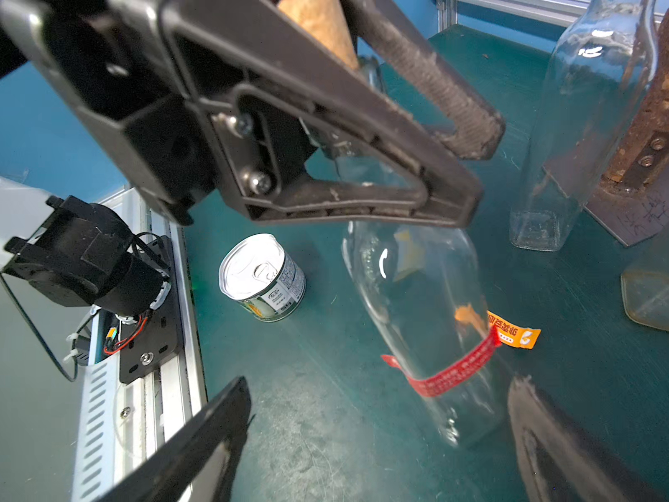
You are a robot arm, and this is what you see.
Prompt: I need to know whether the yellow label at pixel x=519, y=337 is less than 56 cm from the hand's fingertips.
1: Yes
2: No
Response: 1

Prompt: In end-effector terms, how much left/right and up/down until the tool tip points at the bottle at pixel x=602, y=67?
1: right: 15.0 cm, up: 9.8 cm
2: right: 15.0 cm, down: 9.8 cm
3: left: 15.0 cm, up: 9.8 cm
4: left: 15.0 cm, down: 9.8 cm
Response: 1

Prompt: If the end effector travels 22 cm straight along where it's pointed, does it stop short of the bottle at pixel x=602, y=67?
1: Yes
2: No
Response: 2

